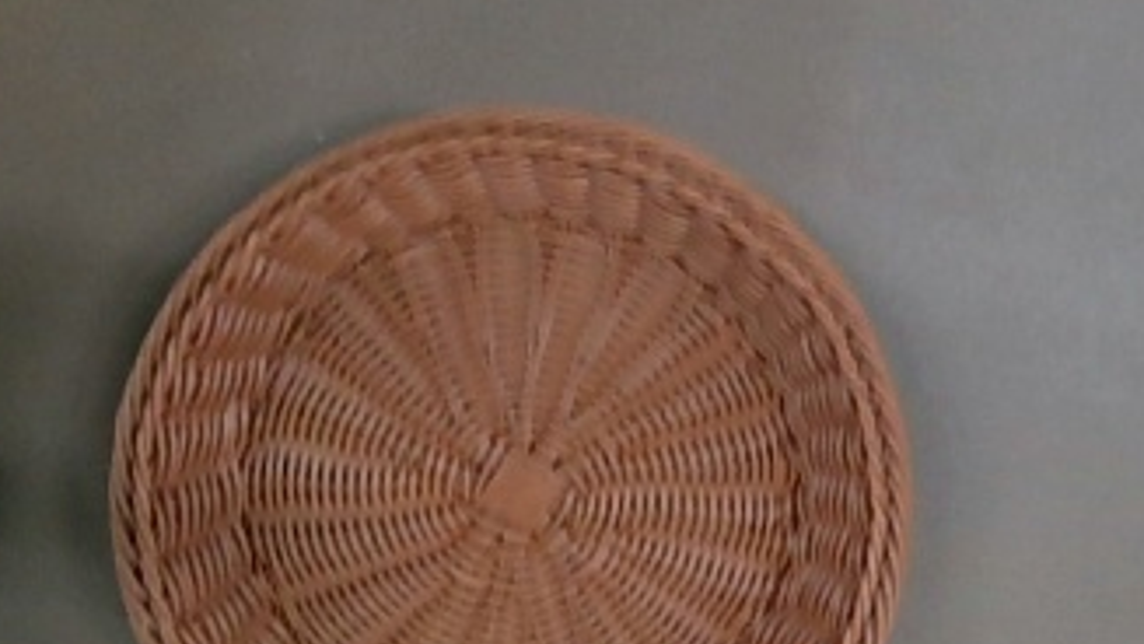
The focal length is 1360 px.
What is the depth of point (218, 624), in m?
0.522
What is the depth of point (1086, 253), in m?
0.562
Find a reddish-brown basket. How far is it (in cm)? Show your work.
Pixel: (509, 484)
Edges: (113, 500), (907, 500)
Size in the image = 907 − 113 = 794 px
Actual size ≈ 29.7 cm
Distance from the camera = focal length × actual size / size in the image = 1360 × 29.7 / 794 = 50.9 cm
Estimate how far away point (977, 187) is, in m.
0.557
